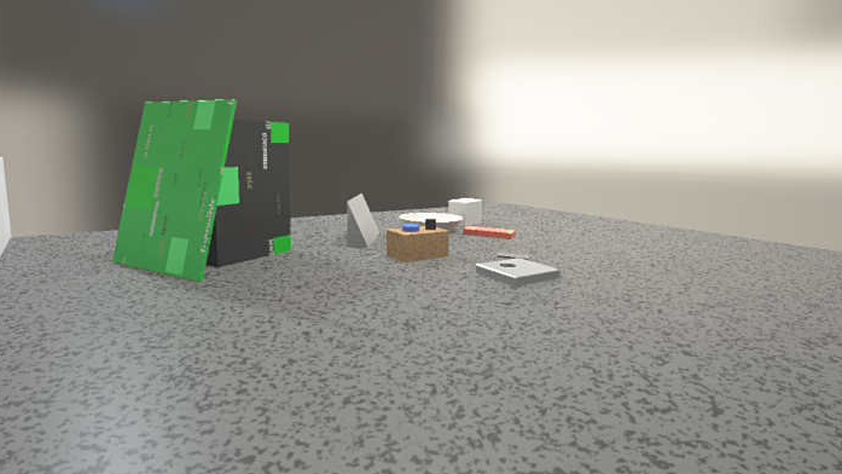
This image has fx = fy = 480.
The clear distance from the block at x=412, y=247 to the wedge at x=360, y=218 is 2.0 inches.
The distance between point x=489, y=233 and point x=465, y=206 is 3.9 inches.
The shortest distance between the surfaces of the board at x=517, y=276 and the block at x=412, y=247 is 2.9 inches.
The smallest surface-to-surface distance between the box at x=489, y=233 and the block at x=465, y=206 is 1.9 inches.
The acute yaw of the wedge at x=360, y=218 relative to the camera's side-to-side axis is 88 deg.
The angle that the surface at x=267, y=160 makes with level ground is 90 deg.
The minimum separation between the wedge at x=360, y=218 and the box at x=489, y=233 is 4.9 inches.
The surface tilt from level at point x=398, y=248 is 90 deg.
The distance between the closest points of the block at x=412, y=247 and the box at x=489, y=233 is 5.1 inches.
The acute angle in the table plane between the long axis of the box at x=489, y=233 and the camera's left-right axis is 27 deg.
